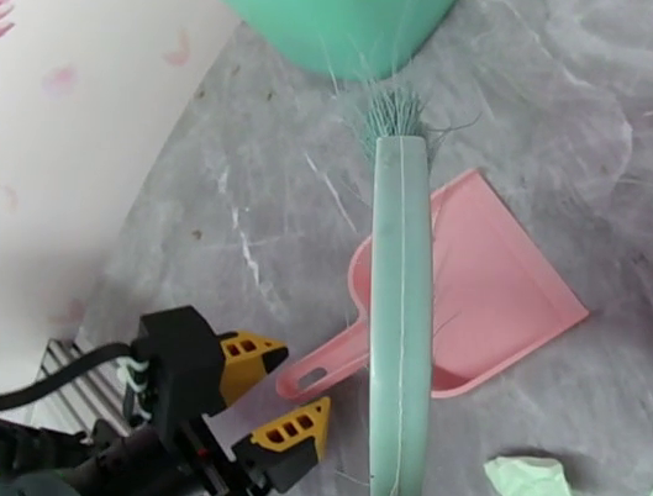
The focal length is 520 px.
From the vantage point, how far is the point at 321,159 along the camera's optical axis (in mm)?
489

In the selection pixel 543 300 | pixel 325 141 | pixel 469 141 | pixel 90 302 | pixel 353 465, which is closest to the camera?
pixel 543 300

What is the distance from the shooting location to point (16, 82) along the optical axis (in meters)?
0.56

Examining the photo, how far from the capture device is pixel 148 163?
74.2 centimetres

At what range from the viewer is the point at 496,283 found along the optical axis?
346 mm

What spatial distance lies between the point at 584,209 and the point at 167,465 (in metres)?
0.32

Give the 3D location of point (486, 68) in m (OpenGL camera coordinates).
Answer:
(0.137, 0.161, -0.425)

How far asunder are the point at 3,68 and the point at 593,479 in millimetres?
751

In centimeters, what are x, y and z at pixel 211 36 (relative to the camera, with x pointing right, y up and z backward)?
(-18.7, 33.3, -75.6)

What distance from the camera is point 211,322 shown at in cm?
48.9

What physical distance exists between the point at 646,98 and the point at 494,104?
127 mm

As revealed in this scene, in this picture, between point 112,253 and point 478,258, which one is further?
point 112,253

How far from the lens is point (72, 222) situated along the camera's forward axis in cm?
67.6

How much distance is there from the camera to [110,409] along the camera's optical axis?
0.54m

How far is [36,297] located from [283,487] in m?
0.53

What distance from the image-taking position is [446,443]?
0.32 m

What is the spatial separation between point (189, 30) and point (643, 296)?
708 millimetres

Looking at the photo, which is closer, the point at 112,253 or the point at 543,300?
the point at 543,300

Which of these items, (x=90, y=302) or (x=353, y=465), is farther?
(x=90, y=302)

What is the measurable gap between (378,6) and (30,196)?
1.673ft

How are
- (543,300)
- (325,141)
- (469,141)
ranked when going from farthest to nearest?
(325,141) → (469,141) → (543,300)

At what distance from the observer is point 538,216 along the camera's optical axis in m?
0.35

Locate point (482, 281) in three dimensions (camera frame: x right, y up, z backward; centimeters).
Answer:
(10.8, -2.3, -35.3)
